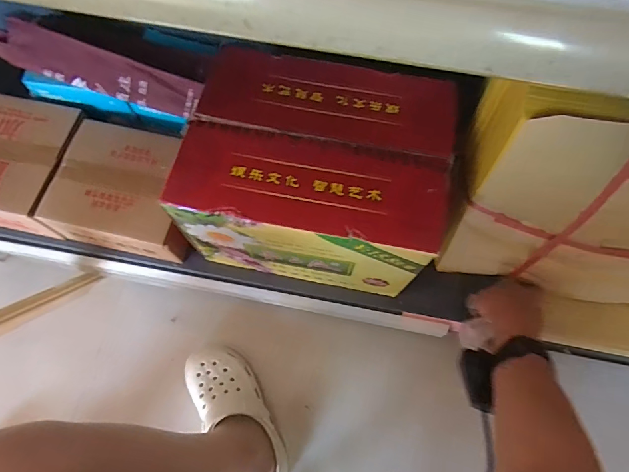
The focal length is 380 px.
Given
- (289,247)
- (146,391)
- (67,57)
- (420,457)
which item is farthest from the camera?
(146,391)

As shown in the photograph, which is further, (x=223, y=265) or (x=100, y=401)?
(x=100, y=401)

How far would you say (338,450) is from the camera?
65.4 cm

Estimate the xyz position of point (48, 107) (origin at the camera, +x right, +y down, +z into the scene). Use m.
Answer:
(-0.438, -0.212, 0.632)

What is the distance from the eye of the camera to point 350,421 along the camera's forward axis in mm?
672

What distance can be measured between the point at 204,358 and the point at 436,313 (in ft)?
1.34

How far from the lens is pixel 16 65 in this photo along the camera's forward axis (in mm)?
601

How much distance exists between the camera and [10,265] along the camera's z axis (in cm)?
86.4

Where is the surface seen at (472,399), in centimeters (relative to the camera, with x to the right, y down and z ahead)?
(17.7, 18.2, 42.8)

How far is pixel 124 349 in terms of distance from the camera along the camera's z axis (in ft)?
2.31

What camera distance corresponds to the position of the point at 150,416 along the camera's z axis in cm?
69.4

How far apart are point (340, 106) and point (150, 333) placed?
53.5 cm

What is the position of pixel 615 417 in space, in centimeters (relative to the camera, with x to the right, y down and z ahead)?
(50.3, 30.3, 64.0)

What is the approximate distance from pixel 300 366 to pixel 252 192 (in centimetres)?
39.3

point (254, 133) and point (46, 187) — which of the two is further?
point (46, 187)

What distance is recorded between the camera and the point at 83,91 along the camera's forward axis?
611 mm

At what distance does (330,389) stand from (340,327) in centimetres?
11.1

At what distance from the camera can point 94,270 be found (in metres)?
0.67

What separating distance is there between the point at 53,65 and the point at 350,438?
765mm

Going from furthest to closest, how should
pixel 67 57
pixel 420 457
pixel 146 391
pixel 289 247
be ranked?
pixel 146 391, pixel 420 457, pixel 67 57, pixel 289 247

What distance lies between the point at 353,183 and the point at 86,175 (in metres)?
0.42

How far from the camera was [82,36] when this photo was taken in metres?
0.66

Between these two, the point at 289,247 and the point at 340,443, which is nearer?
the point at 289,247
